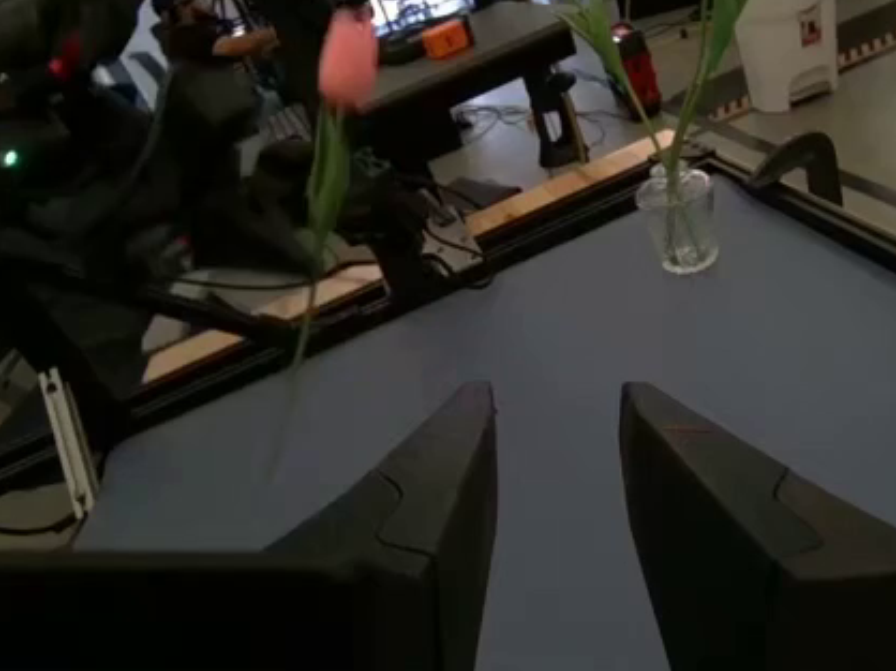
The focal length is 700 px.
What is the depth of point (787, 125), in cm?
284.6
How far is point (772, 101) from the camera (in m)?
2.983
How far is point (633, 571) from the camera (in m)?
0.413
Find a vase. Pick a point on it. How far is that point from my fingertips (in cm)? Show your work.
Where the fingertips would meet: at (564, 409), depth ≈ 10.9 cm
Vase: at (678, 209), depth ≈ 62.6 cm
Ahead = object depth − fingertip depth = 62.6 − 10.9 = 51.7 cm
Right of the fingertips ≈ 15.3 cm
Down from the fingertips ≈ -9.2 cm
Distance = √(ahead² + right² + down²) = √(51.7² + 15.3² + (-9.2)²) = 54.7 cm
